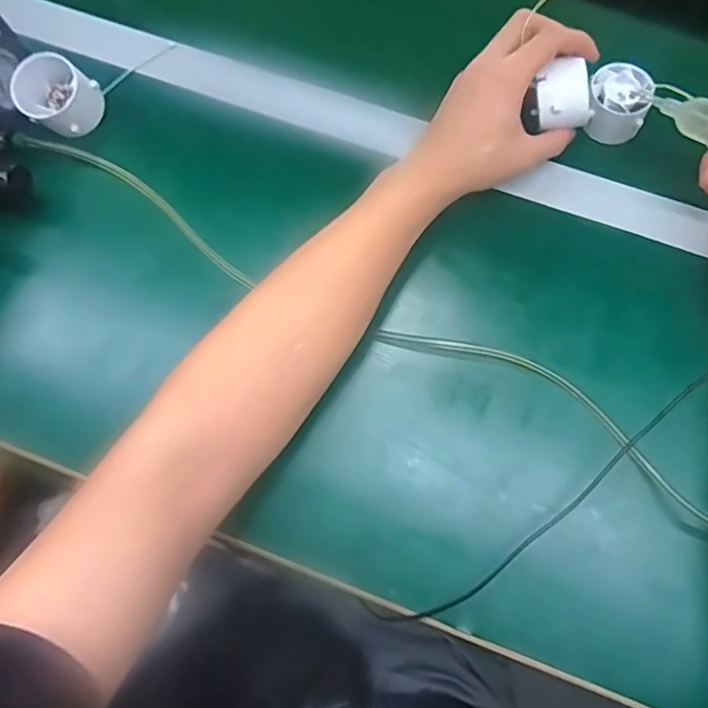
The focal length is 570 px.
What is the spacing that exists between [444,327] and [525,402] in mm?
78

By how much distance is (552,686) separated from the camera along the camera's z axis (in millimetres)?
544

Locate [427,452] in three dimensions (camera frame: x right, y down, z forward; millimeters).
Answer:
(52, 68, 394)

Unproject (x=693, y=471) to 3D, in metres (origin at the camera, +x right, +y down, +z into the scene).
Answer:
(0.219, 0.076, 0.348)

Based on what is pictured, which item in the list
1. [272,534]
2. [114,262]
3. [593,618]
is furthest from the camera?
[114,262]

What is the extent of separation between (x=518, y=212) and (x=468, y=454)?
175 millimetres

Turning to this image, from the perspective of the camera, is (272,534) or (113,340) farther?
(113,340)

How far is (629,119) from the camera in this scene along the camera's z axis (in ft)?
1.357

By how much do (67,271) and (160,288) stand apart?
0.241ft

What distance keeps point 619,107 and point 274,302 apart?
300 mm

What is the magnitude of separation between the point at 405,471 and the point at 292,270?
154mm

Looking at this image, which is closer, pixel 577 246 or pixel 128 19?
pixel 577 246

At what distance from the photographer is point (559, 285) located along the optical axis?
39.5 cm

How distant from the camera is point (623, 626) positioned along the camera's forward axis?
0.338m

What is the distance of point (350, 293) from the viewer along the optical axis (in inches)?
14.96

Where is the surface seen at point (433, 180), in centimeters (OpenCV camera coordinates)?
(5.5, -11.7, 37.9)

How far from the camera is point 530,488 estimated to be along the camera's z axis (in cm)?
37.2

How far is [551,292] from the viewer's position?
0.395 metres

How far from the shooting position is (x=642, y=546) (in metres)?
0.349

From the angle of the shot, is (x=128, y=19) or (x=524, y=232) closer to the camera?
(x=524, y=232)

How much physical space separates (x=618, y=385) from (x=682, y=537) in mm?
102

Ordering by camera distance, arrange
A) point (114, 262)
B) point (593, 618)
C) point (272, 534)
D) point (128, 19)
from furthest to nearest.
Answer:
1. point (128, 19)
2. point (114, 262)
3. point (272, 534)
4. point (593, 618)

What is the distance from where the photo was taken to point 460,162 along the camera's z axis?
1.238 ft
